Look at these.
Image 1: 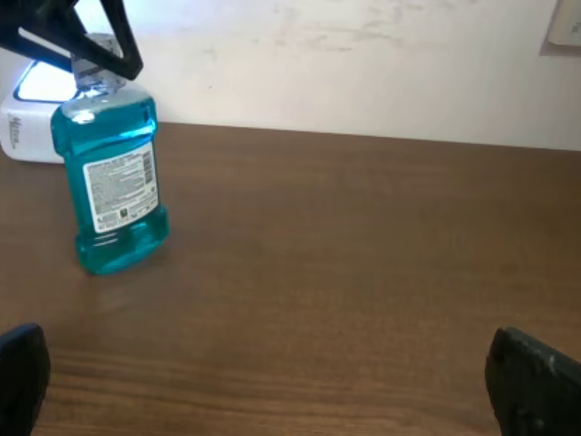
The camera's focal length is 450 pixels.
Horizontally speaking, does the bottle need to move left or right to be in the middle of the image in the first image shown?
right

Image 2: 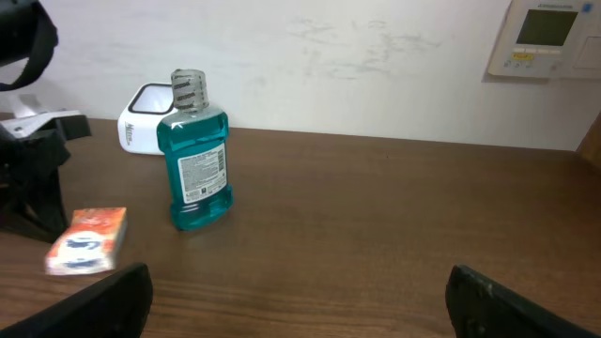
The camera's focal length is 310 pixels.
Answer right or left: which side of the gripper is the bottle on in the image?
left

